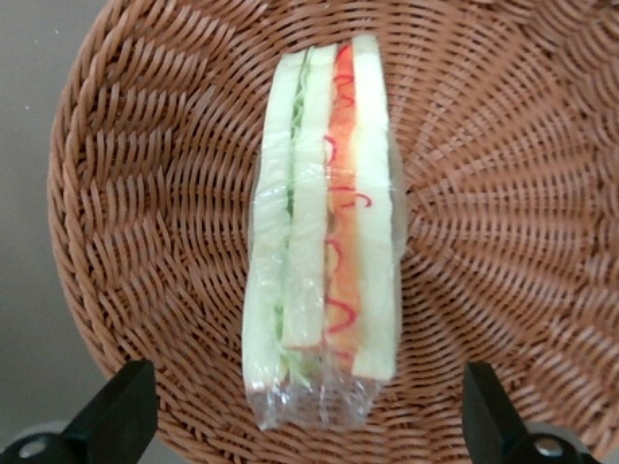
Prompt: Please report the distance between the lens and the sandwich seen at 322,237. Roughly is fine. Write numbers in words.
Response: one hundred seventy-three millimetres

Prompt: distance from the surface at 234,141 to the sandwich seen at 322,237? Roughly is fine. Write numbers in words.
Response: one hundred twelve millimetres

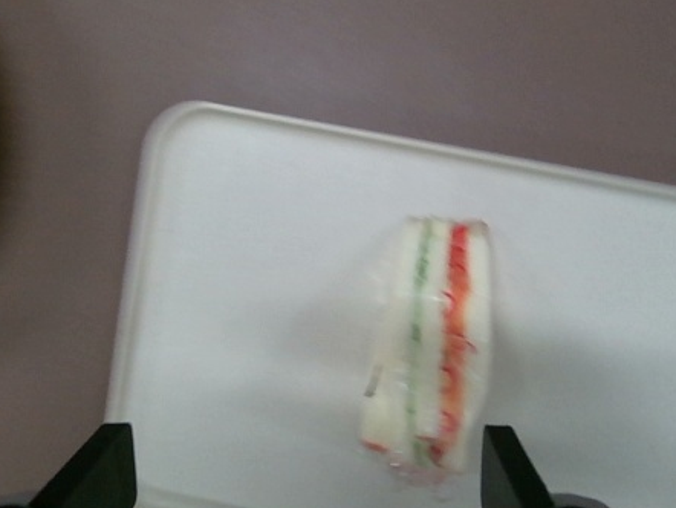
Prompt: Please report the distance between the lens and the sandwich seen at 427,343. Roughly is fine. Write numbers in words.
Response: three hundred four millimetres

Prompt: distance from the tray seen at 248,328 to the sandwich seen at 427,343? Roughly is fine. Write numbers in words.
Response: one hundred twenty-two millimetres

